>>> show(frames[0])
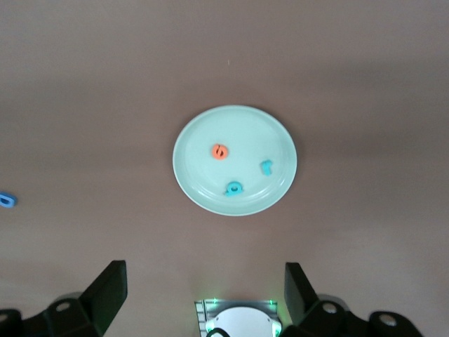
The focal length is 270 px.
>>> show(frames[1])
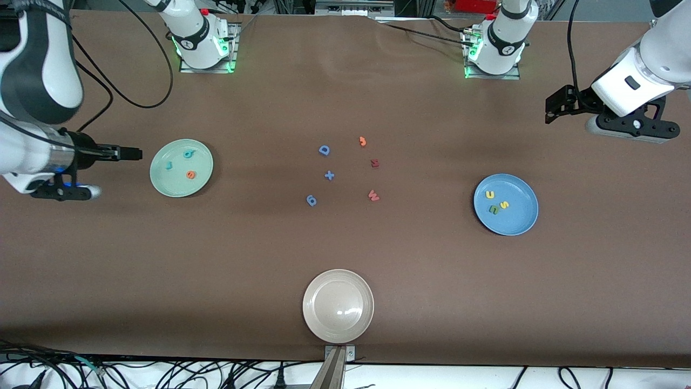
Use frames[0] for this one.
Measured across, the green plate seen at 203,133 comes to 19.8 cm.
